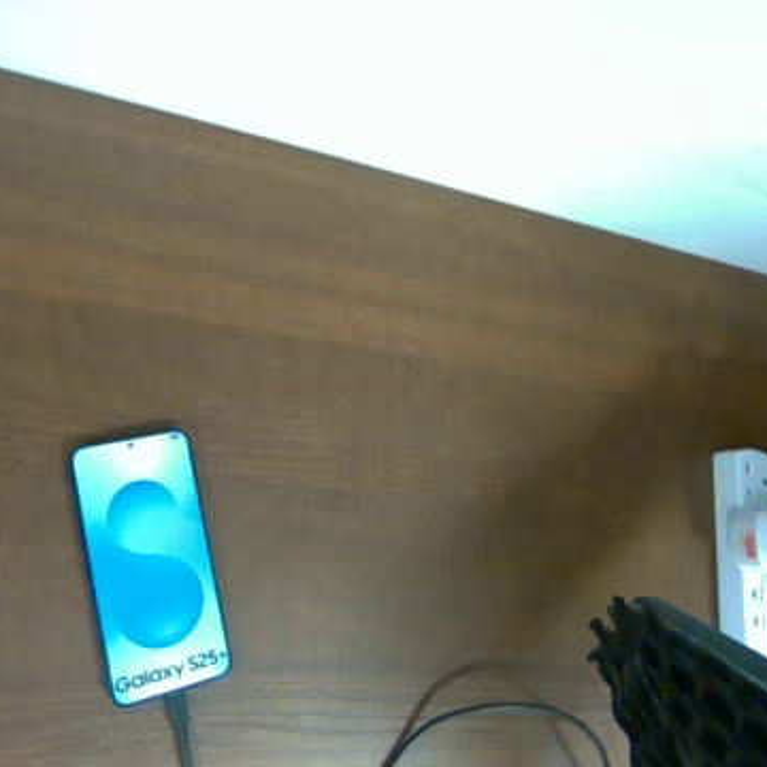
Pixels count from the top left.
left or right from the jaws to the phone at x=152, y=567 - left
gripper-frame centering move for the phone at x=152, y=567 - left by 94 mm / down by 218 mm
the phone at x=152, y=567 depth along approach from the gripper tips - 264 mm
